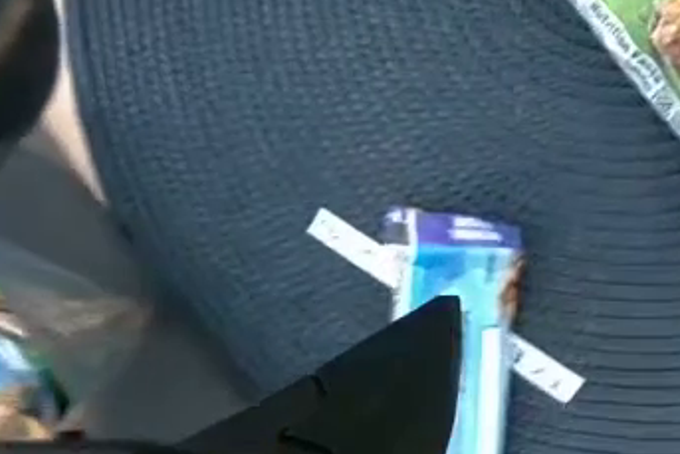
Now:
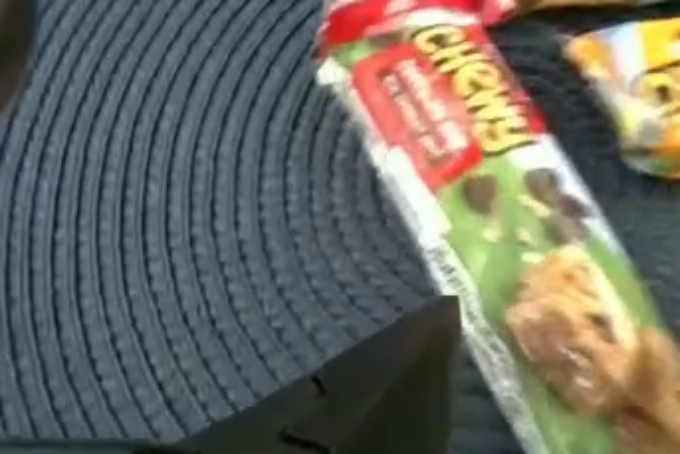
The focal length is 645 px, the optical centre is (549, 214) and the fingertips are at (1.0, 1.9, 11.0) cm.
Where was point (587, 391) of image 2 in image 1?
out of view
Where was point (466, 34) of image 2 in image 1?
out of view
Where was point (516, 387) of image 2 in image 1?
[664, 86]
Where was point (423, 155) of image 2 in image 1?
out of view
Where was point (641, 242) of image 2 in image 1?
out of view
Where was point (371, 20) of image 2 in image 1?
out of view
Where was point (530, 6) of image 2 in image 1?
out of view
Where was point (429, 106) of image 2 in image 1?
out of view
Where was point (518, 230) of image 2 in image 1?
out of view
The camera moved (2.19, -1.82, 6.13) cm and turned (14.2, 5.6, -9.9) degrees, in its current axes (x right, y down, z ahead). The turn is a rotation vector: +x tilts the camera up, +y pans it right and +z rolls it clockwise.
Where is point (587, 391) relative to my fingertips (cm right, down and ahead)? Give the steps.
Same point in image 1: out of view, so can't triangulate
Depth ≈ 11.3 cm
Right of the camera = (x - centre x) × depth / focal length = (587 - 549) × 11.3 / 645 = 0.7 cm
Down from the camera = (y - centre y) × depth / focal length = (391 - 214) × 11.3 / 645 = 3.1 cm
From the fingertips = (right, down, depth) - fingertips = (0.7, 3.1, 11.3) - (1.0, 1.9, 11.0) = (-0.3, 1.2, 0.3) cm
Would the fingertips close on that exact spot? maybe
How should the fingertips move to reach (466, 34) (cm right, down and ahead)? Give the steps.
Same point in image 1: out of view, so can't triangulate
Depth ≈ 13.5 cm
Right of the camera = (x - centre x) × depth / focal length = (466 - 549) × 13.5 / 645 = -1.7 cm
Down from the camera = (y - centre y) × depth / focal length = (34 - 214) × 13.5 / 645 = -3.8 cm
From the fingertips = (right, down, depth) - fingertips = (-1.7, -3.8, 13.5) - (1.0, 1.9, 11.0) = (-2.7, -5.7, 2.5) cm
Would the fingertips close on that exact spot? no
